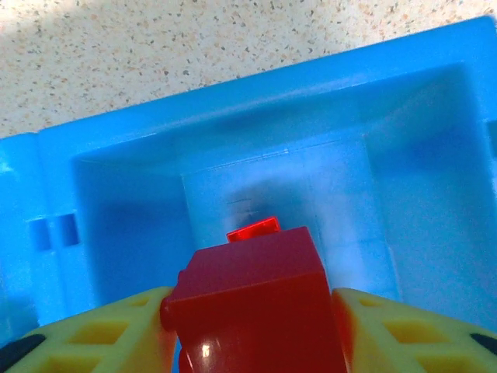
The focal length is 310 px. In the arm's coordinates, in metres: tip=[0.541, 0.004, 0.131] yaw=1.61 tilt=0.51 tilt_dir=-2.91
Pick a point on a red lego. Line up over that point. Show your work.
Red lego: at (247, 308)
Where the gripper would land: (254, 302)
Error right in the image ~ 0.000 m
Error up in the image ~ 0.003 m
Image right, in the arm's axes = (cos(yaw), sin(yaw)) = (cos(1.61), sin(1.61)) = (-0.039, 0.999)
Image up, in the arm's axes = (-sin(yaw), cos(yaw)) = (-0.999, -0.039)
Move = error right * image right + error up * image up = 0.000 * (-0.039, 0.999) + 0.003 * (-0.999, -0.039) = (-0.003, 0.000) m
Goal = tip + move = (0.541, 0.004) + (-0.003, 0.000) = (0.538, 0.004) m
Distance to move = sqrt((-0.003)**2 + 0.000**2) = 0.003 m
Lined up already (within 0.02 m)? 0.003 < 0.02, so yes
